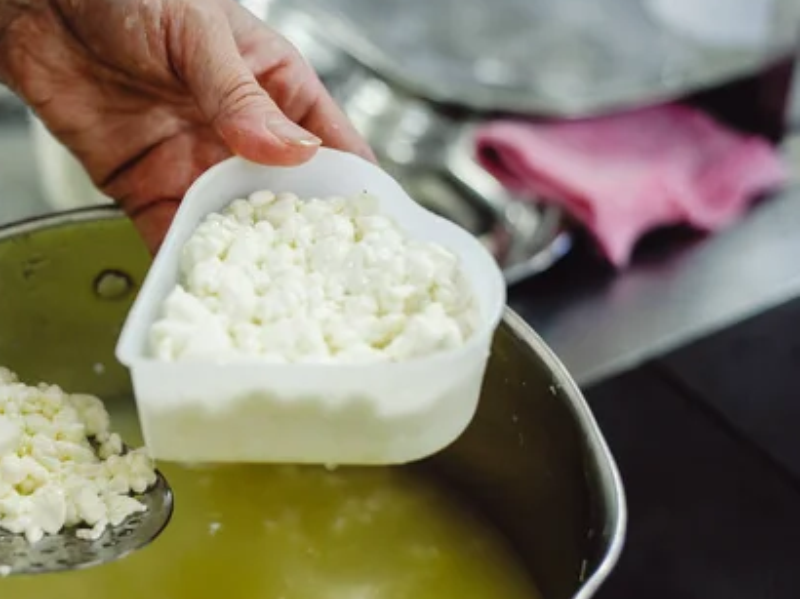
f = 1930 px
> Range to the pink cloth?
The depth is 87 centimetres.
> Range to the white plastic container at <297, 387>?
The depth is 55 centimetres.
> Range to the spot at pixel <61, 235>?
The depth is 67 centimetres.
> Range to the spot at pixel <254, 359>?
The depth is 55 centimetres.
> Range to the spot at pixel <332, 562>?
The depth is 67 centimetres.
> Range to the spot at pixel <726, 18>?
The depth is 93 centimetres.
